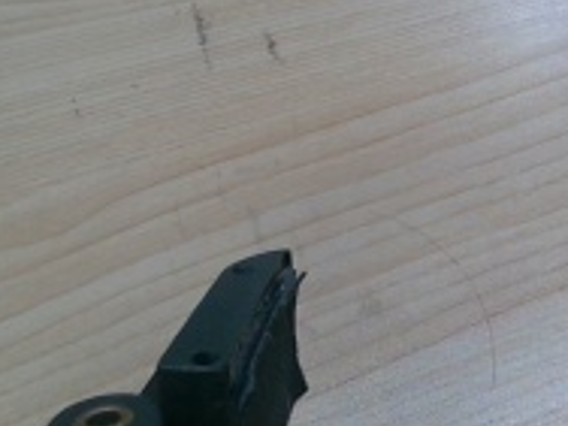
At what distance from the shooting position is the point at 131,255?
0.590 ft

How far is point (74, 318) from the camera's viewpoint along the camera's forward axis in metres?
0.17

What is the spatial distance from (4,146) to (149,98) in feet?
0.15

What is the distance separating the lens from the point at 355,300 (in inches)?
6.29

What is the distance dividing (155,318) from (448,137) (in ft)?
0.31

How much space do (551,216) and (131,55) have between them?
0.14 m

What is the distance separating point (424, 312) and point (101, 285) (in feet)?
0.27

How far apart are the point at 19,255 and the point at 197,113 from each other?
64 mm

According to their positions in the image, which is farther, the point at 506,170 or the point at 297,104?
the point at 297,104

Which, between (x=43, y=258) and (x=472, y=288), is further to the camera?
(x=43, y=258)

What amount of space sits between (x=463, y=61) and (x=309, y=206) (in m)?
0.07

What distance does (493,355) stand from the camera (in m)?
0.14

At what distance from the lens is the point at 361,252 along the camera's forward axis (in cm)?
16.8

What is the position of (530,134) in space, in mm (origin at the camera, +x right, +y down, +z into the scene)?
(71, -23, 181)

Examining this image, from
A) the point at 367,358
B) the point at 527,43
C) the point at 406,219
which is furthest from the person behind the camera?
the point at 527,43

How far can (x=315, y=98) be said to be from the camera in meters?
0.20

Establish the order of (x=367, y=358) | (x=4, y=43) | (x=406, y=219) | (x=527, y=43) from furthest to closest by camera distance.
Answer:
(x=4, y=43), (x=527, y=43), (x=406, y=219), (x=367, y=358)

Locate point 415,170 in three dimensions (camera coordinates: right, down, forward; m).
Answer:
(0.037, -0.012, 0.181)

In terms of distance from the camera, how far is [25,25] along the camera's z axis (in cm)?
24.6

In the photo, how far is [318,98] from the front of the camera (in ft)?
0.67

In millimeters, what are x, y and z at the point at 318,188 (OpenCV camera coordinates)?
(10, -6, 182)

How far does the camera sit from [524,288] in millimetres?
153

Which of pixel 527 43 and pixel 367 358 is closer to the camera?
pixel 367 358
